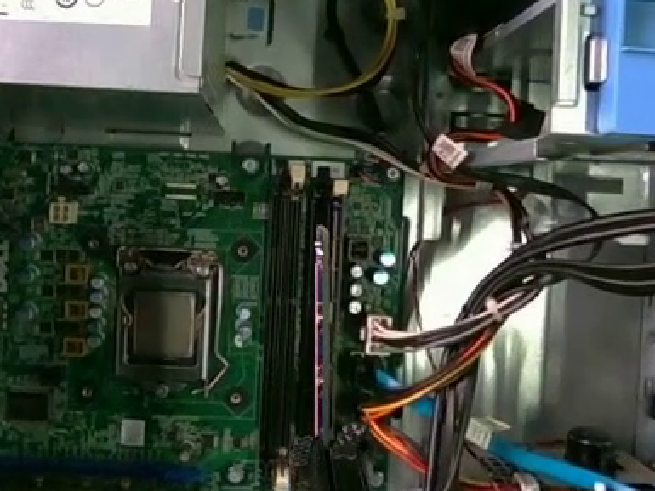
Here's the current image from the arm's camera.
Which sits closer to the camera, the spot at x=38, y=228 or the spot at x=215, y=85, in this frame? Answer: the spot at x=215, y=85
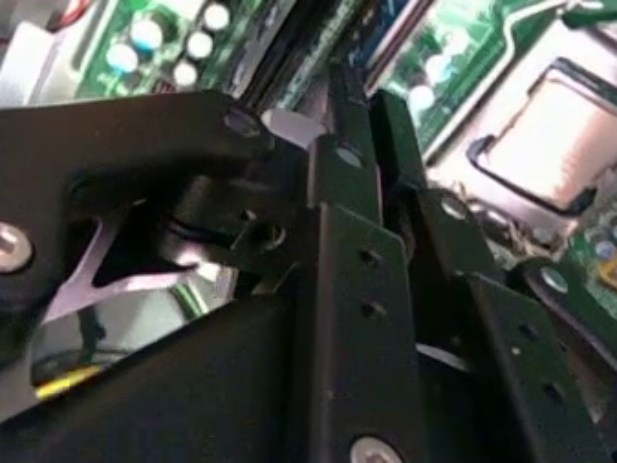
Which sits closer to the camera, the spot at x=119, y=430 or the spot at x=222, y=2, in this frame? Answer: the spot at x=119, y=430
